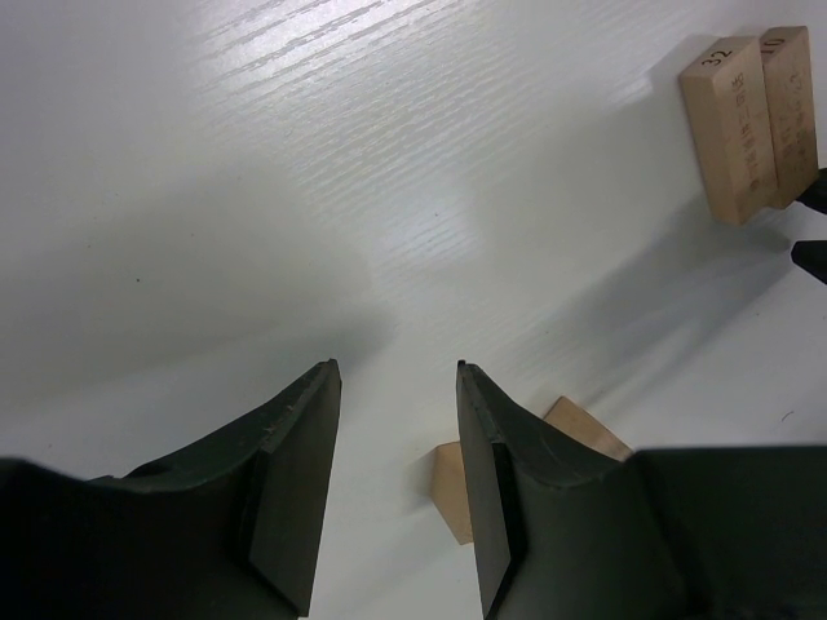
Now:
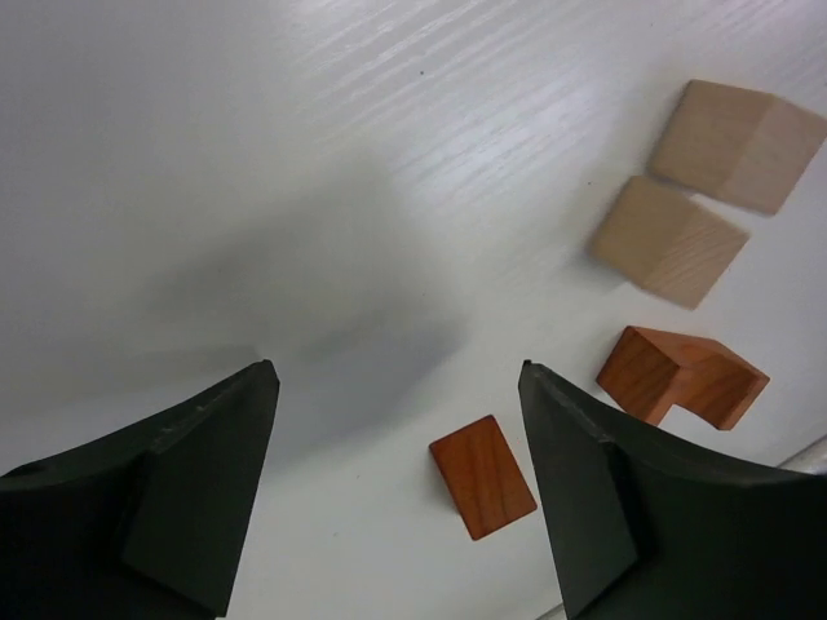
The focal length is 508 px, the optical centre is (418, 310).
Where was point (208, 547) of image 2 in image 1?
on the gripper
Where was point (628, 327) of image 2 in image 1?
hidden
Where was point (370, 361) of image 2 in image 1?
hidden
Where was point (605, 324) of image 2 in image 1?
hidden
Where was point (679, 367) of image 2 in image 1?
hidden
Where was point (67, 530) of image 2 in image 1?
on the gripper
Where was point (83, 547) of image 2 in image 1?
on the gripper
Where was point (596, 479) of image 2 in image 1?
on the gripper
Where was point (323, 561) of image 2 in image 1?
out of view
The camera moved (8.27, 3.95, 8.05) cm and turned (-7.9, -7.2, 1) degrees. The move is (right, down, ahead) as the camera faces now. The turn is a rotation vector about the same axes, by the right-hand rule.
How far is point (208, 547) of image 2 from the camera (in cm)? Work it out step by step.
In image 1: it moves with the camera, so can't triangulate
Estimated depth ≈ 10.1 cm
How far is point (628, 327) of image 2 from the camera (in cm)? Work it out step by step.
In image 1: hidden, so can't triangulate
Estimated depth ≈ 20.7 cm
